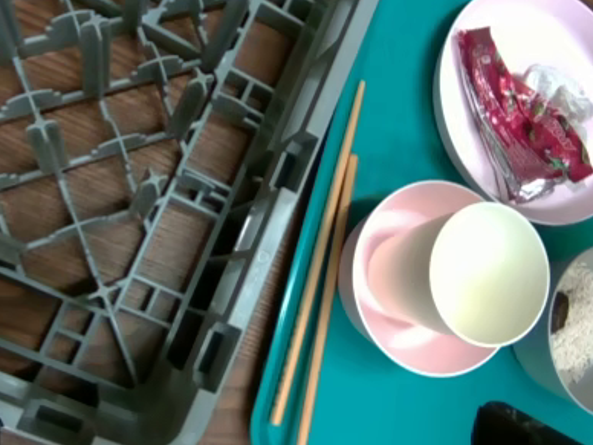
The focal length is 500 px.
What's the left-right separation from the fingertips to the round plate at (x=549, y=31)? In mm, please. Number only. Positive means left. -245
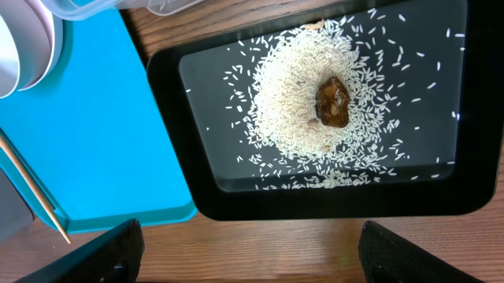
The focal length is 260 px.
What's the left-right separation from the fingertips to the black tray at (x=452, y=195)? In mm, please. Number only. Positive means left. -188
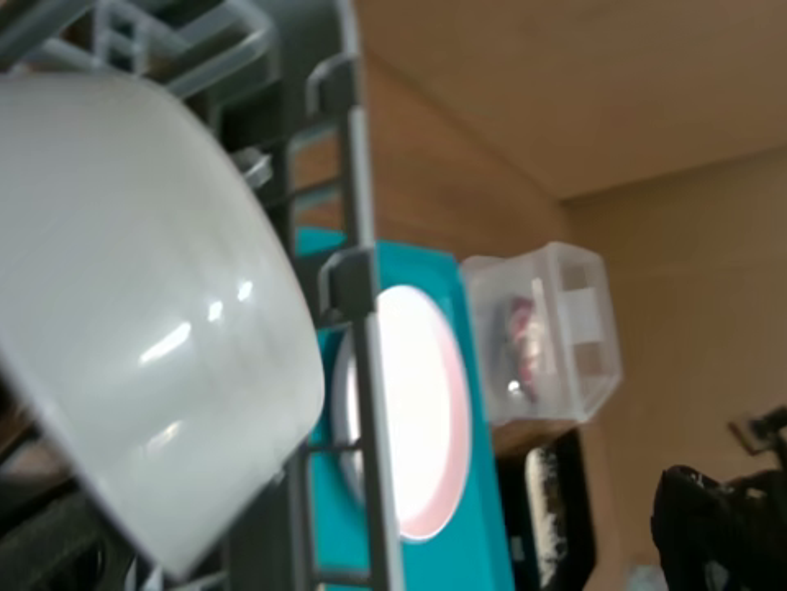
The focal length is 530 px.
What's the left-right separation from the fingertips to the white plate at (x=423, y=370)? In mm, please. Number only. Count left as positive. -19
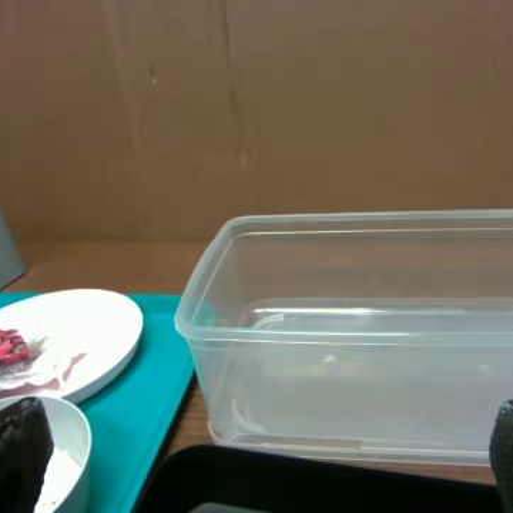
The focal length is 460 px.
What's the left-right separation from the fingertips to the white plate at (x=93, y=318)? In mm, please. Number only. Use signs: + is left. +181
